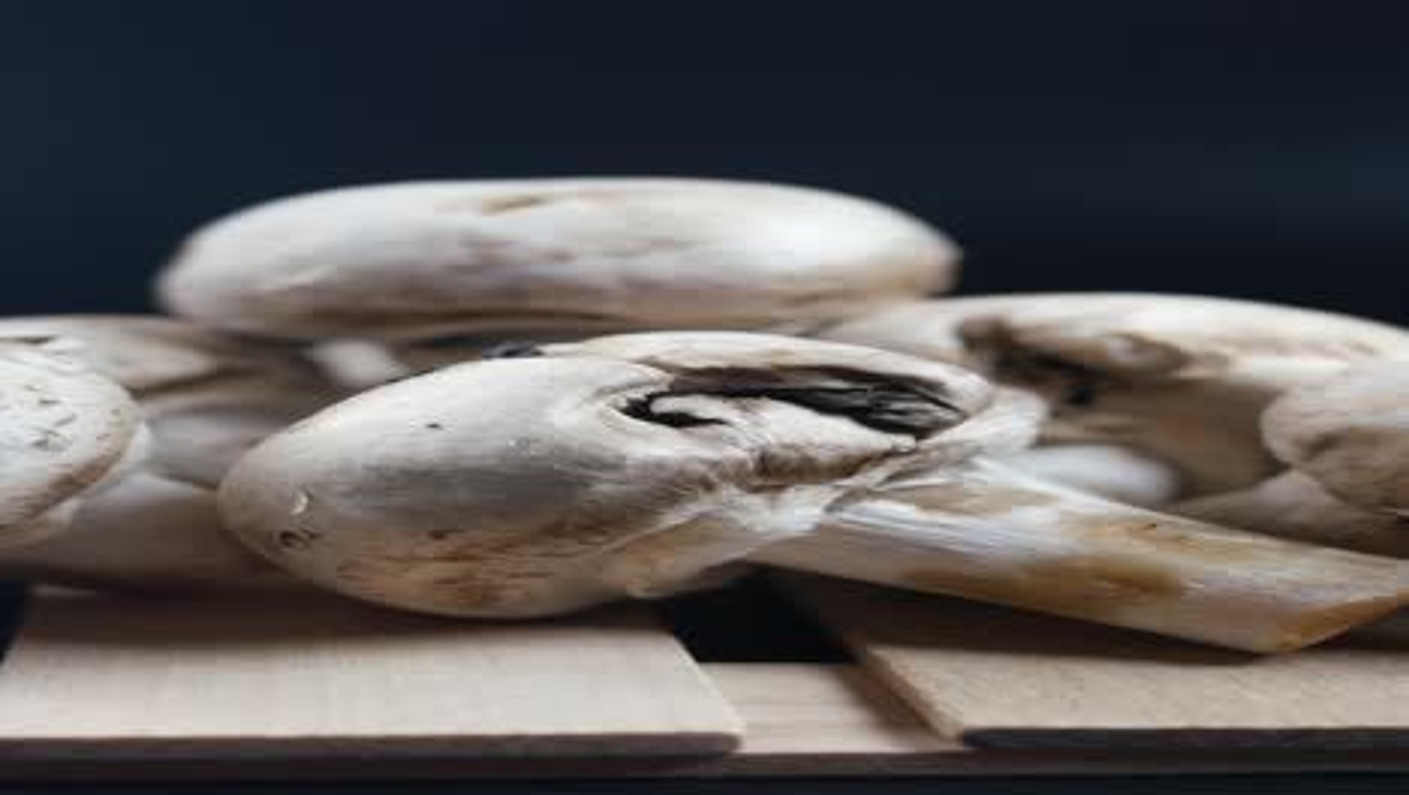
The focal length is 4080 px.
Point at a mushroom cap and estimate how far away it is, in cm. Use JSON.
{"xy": [552, 257], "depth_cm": 27.5}
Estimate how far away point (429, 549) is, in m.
0.25
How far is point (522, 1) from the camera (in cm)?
34.6
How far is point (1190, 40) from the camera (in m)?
0.36
